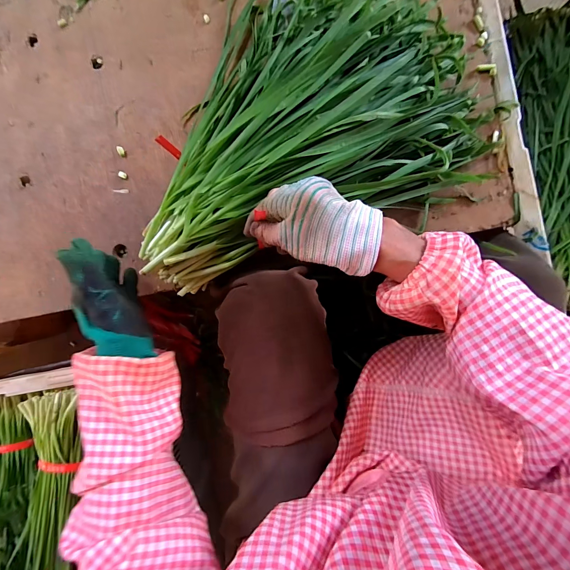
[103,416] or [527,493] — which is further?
[103,416]

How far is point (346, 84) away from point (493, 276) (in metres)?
0.26

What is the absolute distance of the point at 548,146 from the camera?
21.17 inches

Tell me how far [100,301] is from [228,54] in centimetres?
38.5

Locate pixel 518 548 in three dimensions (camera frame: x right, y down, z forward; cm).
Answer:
(15.1, 17.1, 20.7)

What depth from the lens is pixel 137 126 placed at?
422 millimetres

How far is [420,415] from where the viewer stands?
41.4 cm

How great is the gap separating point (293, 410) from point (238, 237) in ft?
0.66

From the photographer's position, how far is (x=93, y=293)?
0.26 m

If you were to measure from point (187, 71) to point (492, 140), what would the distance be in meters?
0.43

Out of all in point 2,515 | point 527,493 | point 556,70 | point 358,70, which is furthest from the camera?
point 556,70

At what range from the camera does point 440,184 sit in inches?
15.50

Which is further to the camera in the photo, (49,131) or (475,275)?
(49,131)

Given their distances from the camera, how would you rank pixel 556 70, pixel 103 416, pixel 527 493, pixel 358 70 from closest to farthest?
pixel 527 493 → pixel 103 416 → pixel 358 70 → pixel 556 70

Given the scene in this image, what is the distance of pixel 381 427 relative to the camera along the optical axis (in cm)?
46.3

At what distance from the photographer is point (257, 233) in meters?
0.30

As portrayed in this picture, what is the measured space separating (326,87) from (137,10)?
33.5 cm

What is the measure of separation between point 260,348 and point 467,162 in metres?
0.36

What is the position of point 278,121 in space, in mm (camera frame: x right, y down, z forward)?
(-8, -181, 330)

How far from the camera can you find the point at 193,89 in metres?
0.42

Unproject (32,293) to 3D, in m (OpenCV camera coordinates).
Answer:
(-0.374, 0.012, 0.416)

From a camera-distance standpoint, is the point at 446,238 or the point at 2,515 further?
the point at 2,515

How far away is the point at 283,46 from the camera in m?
0.37
